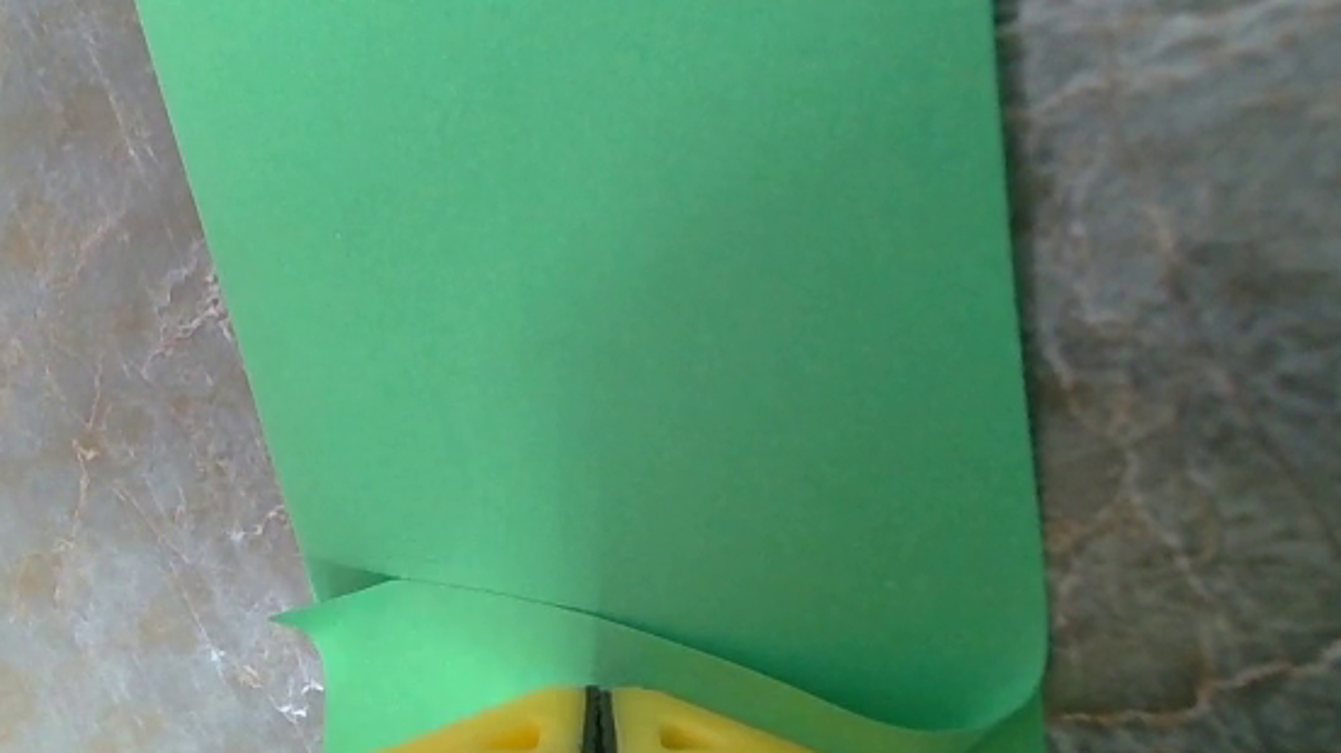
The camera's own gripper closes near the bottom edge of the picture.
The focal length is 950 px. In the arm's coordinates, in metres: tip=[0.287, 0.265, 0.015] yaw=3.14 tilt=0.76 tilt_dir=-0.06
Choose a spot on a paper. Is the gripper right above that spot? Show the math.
Paper: at (586, 112)
Where the gripper would land: (614, 724)
Gap right in the picture ≈ -0.003 m
Gap up in the picture ≈ 0.059 m
Picture right, in the arm's axes = (cos(yaw), sin(yaw)) = (cos(3.14), sin(3.14)) = (-1.000, 0.002)
Picture up, in the arm's axes = (-sin(yaw), cos(yaw)) = (-0.002, -1.000)
Move = gap right · picture right + gap up · picture up = -0.003 · (-1.000, 0.002) + 0.059 · (-0.002, -1.000) = (0.003, -0.059) m
New position = tip + move = (0.287, 0.265) + (0.003, -0.059) = (0.290, 0.206) m
Distance to move = √(0.003² + (-0.059)²) = 0.059 m
Lined up (within 0.02 m)? 0.059 ≥ 0.02, so no
